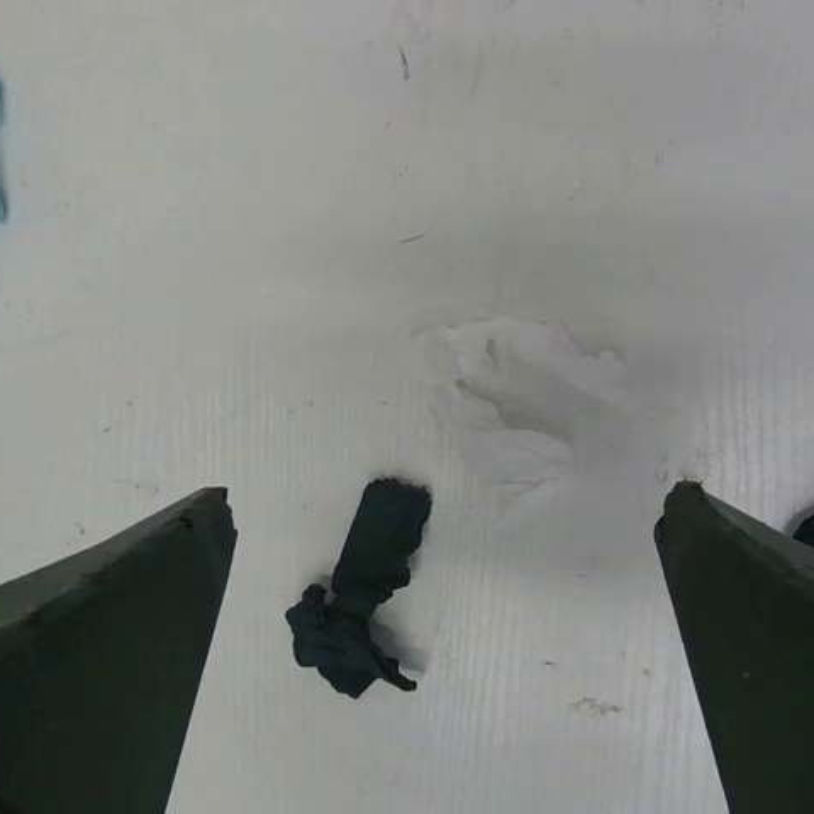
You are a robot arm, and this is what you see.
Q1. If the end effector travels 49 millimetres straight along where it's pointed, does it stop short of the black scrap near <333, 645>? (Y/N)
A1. N

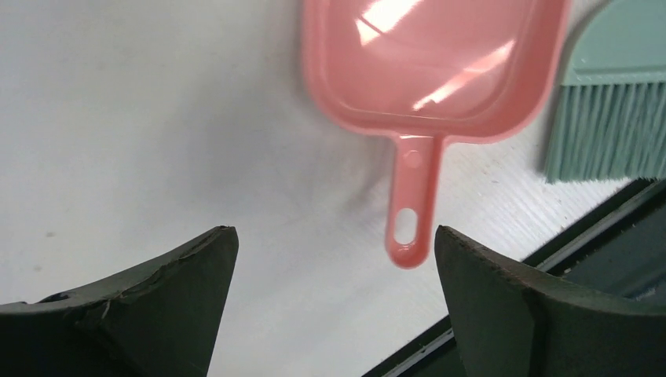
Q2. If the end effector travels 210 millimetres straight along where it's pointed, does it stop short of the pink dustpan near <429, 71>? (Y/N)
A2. N

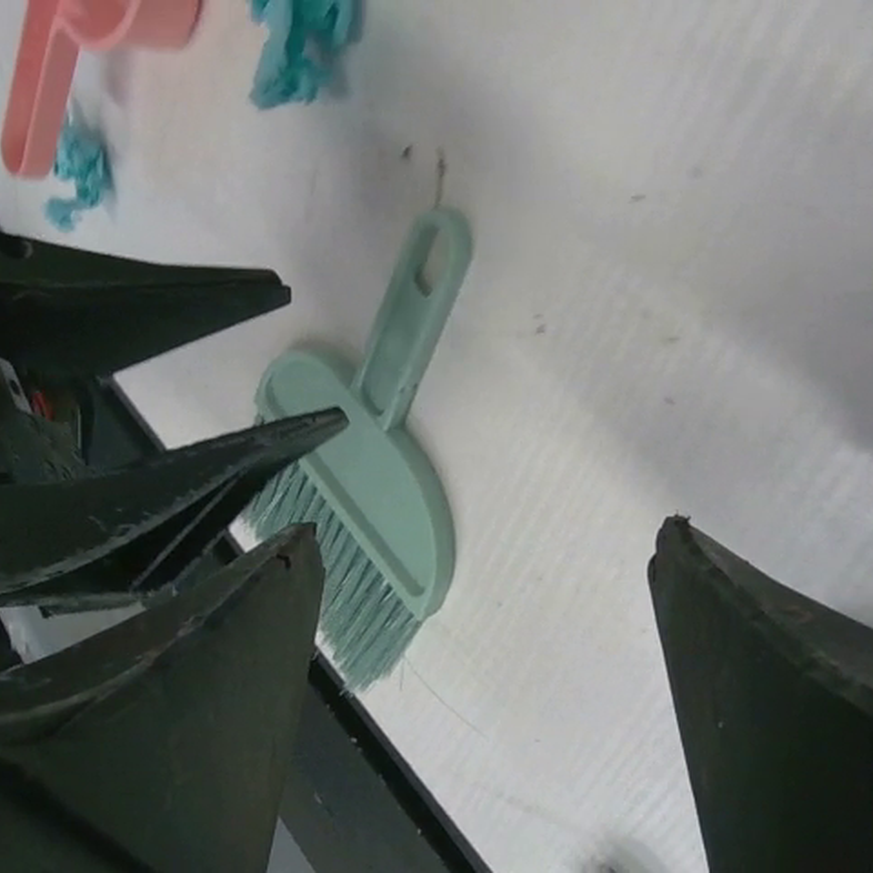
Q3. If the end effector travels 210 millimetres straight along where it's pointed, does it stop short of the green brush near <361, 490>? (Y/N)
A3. N

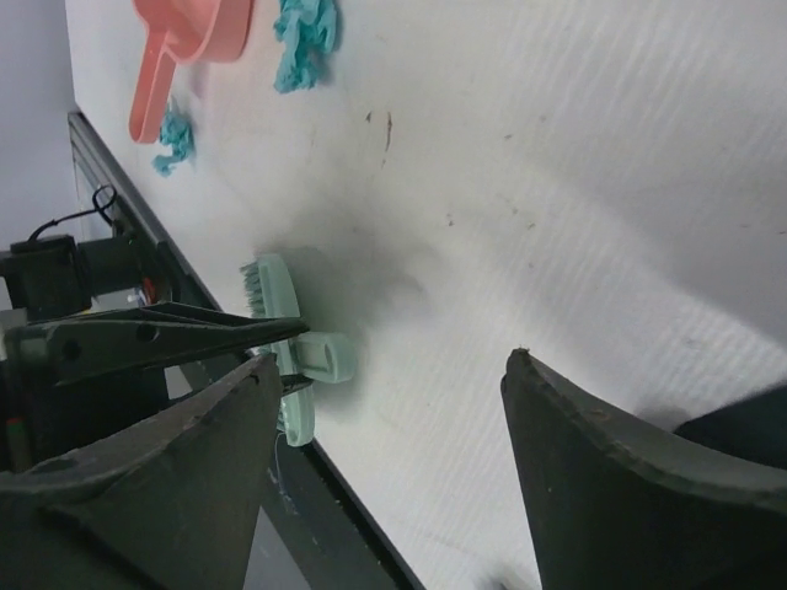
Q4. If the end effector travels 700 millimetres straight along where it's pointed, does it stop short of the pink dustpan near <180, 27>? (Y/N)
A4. N

